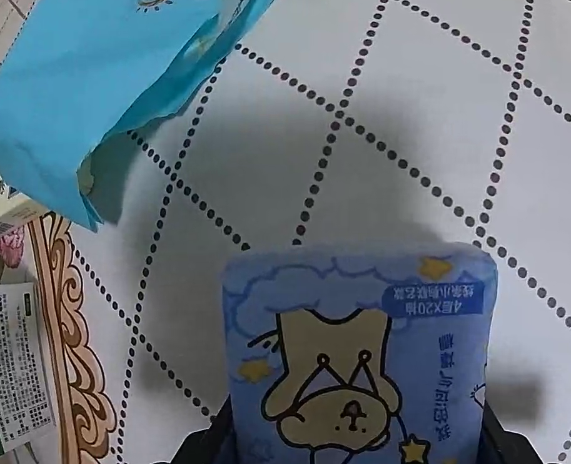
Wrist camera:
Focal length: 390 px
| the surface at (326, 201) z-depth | 12cm. |
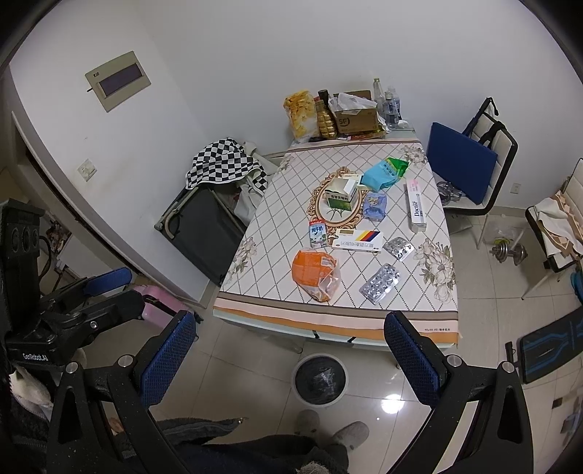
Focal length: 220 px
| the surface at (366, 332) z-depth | 47cm. |
